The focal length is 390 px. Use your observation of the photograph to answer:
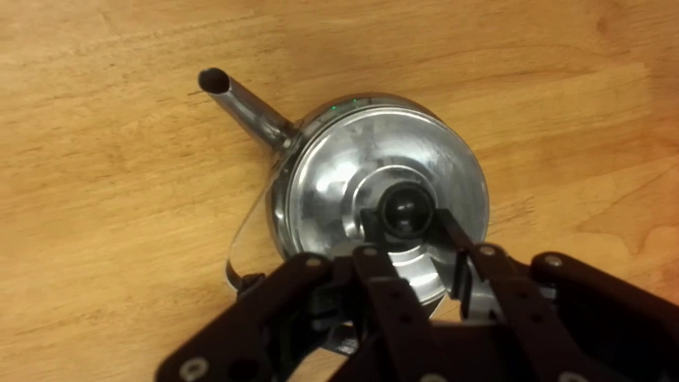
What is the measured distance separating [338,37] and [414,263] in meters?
0.153

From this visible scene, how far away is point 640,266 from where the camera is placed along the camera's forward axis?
0.315 meters

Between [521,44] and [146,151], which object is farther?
[521,44]

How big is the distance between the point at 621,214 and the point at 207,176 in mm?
312

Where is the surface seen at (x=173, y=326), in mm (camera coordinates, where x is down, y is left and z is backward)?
(85, 106, -248)

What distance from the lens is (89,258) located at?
23.4 centimetres

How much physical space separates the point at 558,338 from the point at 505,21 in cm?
25.2

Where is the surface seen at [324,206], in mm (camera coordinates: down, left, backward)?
(6, 8, -179)

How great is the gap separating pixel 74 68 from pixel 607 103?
14.20 inches

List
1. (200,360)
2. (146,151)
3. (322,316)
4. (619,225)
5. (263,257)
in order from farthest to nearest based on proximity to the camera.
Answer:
(619,225) > (263,257) > (146,151) > (322,316) > (200,360)

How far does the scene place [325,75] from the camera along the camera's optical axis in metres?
0.251

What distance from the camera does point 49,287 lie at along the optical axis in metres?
0.231

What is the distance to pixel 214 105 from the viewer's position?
23.9 cm

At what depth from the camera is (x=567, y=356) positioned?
7.5 centimetres

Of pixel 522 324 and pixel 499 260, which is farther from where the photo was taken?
pixel 499 260

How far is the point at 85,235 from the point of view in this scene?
23.2cm

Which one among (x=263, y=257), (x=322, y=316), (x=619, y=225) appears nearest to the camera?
(x=322, y=316)

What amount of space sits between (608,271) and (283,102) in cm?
28.4

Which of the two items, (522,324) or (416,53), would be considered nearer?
(522,324)

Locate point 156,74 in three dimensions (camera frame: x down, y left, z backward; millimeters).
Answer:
(-70, 110, -231)

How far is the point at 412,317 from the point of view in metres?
0.089

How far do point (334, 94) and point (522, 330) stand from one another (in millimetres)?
198

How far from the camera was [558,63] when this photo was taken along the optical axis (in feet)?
0.926
